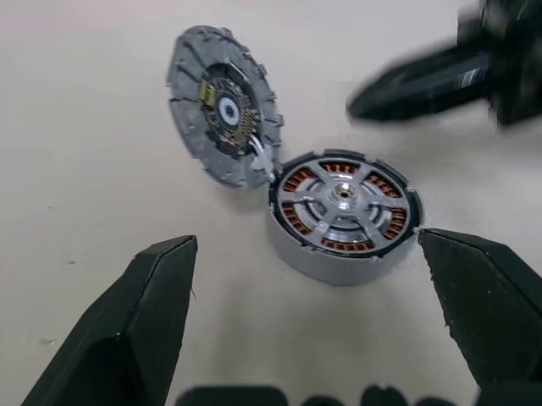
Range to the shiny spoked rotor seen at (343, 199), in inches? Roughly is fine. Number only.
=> 7
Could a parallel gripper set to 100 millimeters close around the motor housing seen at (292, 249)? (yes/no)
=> yes
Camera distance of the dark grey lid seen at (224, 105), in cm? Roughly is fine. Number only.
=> 17
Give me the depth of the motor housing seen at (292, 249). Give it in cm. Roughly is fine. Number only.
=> 16
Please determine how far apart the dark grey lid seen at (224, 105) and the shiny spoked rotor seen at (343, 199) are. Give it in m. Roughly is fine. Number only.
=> 0.08
